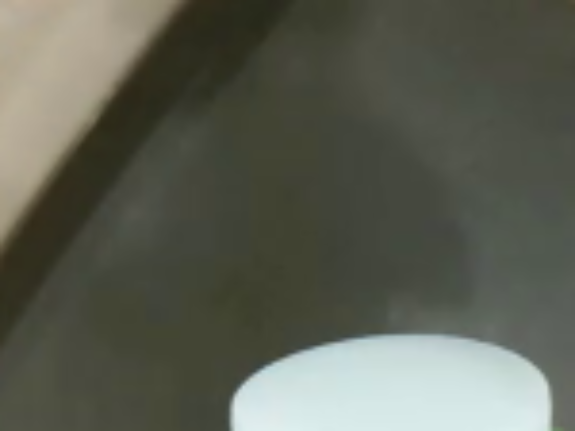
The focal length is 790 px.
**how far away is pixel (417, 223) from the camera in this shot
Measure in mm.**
296

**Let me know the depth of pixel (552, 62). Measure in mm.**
291

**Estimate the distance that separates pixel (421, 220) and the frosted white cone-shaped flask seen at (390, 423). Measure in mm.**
185

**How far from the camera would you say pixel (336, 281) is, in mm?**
297

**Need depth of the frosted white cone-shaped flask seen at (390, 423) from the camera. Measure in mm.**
116

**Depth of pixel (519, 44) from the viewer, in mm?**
291

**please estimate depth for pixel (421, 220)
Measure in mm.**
296

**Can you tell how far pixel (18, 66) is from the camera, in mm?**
295

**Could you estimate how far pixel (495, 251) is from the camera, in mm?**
297

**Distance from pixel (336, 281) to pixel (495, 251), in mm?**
63

